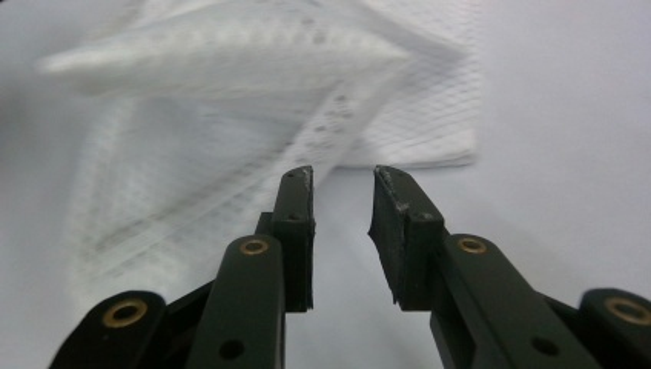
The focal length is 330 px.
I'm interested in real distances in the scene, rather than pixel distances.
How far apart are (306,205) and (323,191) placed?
84 millimetres

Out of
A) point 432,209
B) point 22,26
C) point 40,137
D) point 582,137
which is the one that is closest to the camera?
point 432,209

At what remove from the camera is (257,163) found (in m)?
0.17

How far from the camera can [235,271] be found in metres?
0.06

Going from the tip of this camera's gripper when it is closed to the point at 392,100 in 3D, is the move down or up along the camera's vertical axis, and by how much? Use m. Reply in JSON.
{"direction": "up", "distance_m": 0.055}

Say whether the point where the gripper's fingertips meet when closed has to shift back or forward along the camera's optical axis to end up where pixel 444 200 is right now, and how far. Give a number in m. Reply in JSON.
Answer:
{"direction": "forward", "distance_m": 0.042}

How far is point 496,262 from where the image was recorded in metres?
0.07

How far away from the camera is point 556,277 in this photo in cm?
13.1

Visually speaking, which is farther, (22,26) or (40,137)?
(22,26)

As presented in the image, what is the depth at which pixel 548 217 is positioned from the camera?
142 mm

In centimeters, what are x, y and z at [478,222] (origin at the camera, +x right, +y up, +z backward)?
(6.8, -1.6, -14.6)

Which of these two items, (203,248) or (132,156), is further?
(132,156)

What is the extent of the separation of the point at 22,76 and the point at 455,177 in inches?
14.04

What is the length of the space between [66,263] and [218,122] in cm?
11.3

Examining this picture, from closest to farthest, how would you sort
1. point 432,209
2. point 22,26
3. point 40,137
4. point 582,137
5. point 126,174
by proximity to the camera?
point 432,209 < point 582,137 < point 126,174 < point 40,137 < point 22,26

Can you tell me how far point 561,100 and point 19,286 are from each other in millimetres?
304

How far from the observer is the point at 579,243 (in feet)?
0.44

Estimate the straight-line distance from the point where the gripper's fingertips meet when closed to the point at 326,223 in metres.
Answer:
0.05

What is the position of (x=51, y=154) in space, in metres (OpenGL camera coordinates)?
(-0.188, 0.021, -0.228)

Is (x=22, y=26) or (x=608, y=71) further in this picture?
(x=22, y=26)

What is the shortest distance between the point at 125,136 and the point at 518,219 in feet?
0.72

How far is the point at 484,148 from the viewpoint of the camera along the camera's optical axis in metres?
0.16

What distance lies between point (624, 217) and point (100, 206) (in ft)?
0.84

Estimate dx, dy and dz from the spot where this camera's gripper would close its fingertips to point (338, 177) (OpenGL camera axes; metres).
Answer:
(-0.002, 0.012, -0.057)

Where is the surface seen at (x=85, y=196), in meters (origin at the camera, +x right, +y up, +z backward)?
(-0.142, -0.006, -0.196)

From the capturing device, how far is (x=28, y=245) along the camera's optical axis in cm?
19.4

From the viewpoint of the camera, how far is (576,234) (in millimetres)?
137
